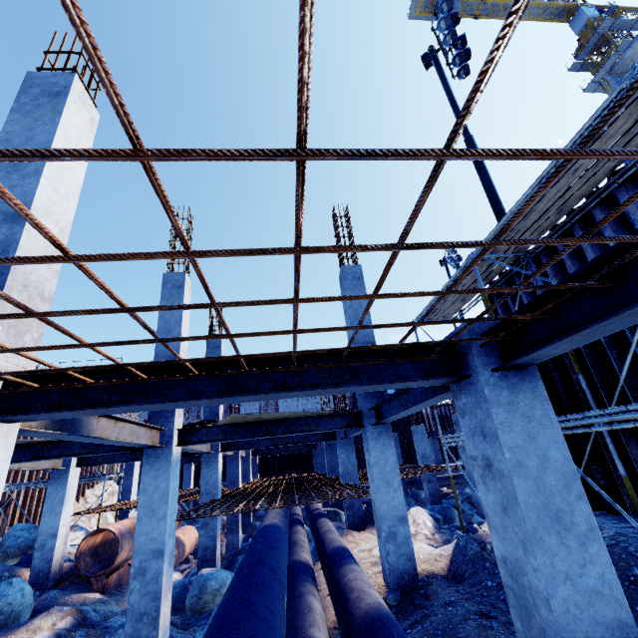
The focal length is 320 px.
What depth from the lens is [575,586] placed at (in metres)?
2.40

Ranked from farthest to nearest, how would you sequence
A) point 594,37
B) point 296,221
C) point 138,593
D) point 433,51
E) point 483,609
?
point 594,37 > point 433,51 > point 138,593 > point 483,609 > point 296,221

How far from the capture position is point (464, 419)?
3.35 meters

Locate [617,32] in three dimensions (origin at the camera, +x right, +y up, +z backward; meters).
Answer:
(36.06, 34.62, -38.53)

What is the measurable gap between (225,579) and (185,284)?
26.9 feet

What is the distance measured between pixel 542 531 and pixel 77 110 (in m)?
7.00

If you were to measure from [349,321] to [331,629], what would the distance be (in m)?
6.39

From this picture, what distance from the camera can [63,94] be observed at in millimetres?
4137

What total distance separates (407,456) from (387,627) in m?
30.0

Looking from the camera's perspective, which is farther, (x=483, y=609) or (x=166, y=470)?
(x=166, y=470)

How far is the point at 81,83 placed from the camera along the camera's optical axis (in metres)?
4.44

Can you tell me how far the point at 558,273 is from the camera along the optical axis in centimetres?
730

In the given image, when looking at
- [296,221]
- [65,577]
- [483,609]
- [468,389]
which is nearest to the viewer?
[296,221]

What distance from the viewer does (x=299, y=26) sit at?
0.68 metres

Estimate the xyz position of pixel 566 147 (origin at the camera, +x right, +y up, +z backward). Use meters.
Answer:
(3.92, 2.72, -5.05)

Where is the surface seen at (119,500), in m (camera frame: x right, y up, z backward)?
(-9.20, -8.37, -14.68)

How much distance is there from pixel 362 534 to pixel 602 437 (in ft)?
25.3

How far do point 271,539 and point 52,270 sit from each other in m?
4.73

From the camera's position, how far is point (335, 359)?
3266 mm

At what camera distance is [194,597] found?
8688 mm

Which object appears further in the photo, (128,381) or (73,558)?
(73,558)

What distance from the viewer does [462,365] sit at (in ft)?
10.9

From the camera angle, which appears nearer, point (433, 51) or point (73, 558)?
point (73, 558)
